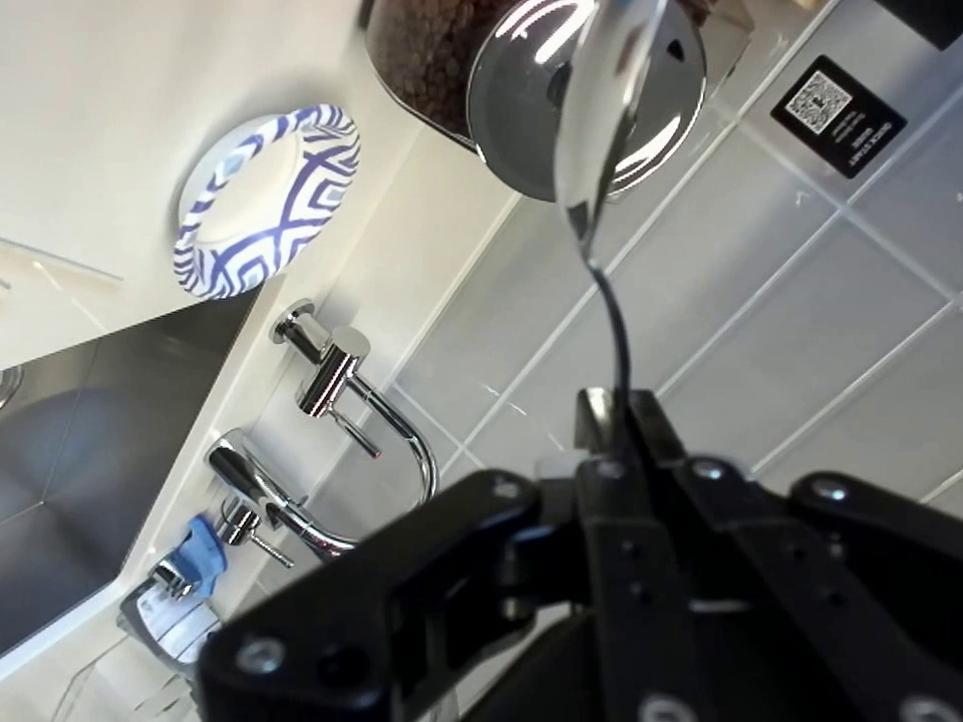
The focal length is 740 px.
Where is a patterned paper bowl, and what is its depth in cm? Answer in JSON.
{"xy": [268, 207], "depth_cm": 52.1}
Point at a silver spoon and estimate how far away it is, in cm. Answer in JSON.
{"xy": [591, 150], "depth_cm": 14.6}
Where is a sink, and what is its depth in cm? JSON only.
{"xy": [83, 451], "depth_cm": 92.1}
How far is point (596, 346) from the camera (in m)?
0.664
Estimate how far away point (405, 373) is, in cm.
76.5
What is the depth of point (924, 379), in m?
0.558
